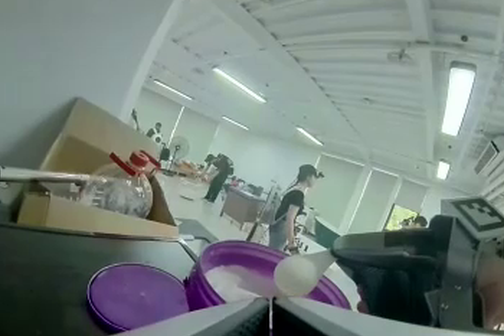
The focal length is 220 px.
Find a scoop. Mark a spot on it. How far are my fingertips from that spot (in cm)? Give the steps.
Where the fingertips would meet: at (283, 293), depth ≈ 11.0 cm
Scoop: at (297, 273), depth ≈ 22.6 cm
Ahead = object depth - fingertip depth = 22.6 - 11.0 = 11.6 cm
Right of the fingertips ≈ 2.3 cm
Down from the fingertips ≈ 3.3 cm
Distance = √(ahead² + right² + down²) = √(11.6² + 2.3² + 3.3²) = 12.3 cm
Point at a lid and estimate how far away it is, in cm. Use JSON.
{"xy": [128, 296], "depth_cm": 27.9}
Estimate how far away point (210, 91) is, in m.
4.478
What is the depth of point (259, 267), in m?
0.279
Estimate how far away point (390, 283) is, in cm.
19.3
